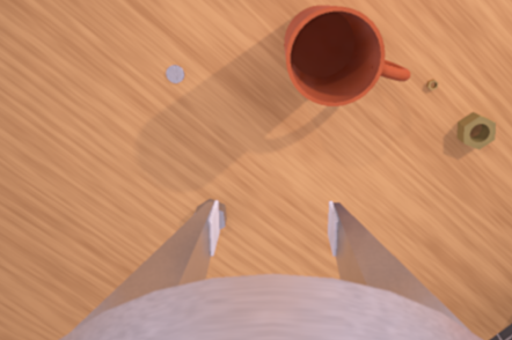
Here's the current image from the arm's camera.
> In the wrist camera's image, what's the vertical gap between the coin and the gripper's pointing direction? A rough figure will do.
0.01 meters up.
> Give me the in-plane correction for aiming the gripper at the mug. A rough figure will do.
0.06 meters to the right, 0.03 meters up.
> depth from camera for the mug
A rough figure will do.
0.39 meters.
> How far is the nut @ <484, 133> from the end of the gripper fingers? A rough figure will do.
0.36 meters.
> Q: lateral offset of the coin from the end effector's fingertips. A rough figure will do.
0.10 meters to the left.
